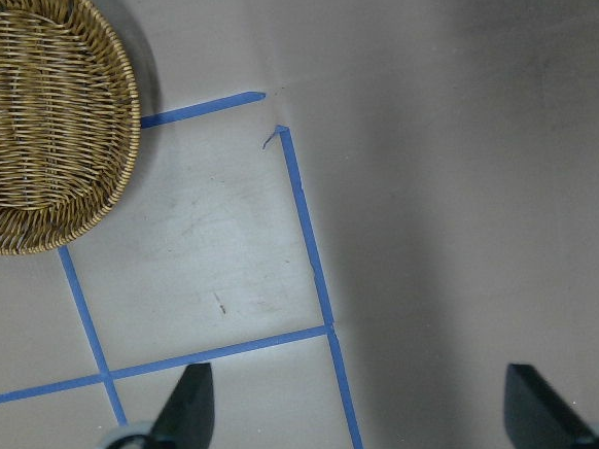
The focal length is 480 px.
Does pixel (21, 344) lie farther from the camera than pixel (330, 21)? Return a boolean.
True

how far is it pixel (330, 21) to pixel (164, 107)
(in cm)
16.7 centimetres

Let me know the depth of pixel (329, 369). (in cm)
48.8 centimetres

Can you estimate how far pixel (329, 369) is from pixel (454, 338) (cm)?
12.9 centimetres

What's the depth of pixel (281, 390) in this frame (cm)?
49.6 centimetres

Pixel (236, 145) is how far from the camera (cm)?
44.3 centimetres

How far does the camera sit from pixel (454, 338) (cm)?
47.6 centimetres

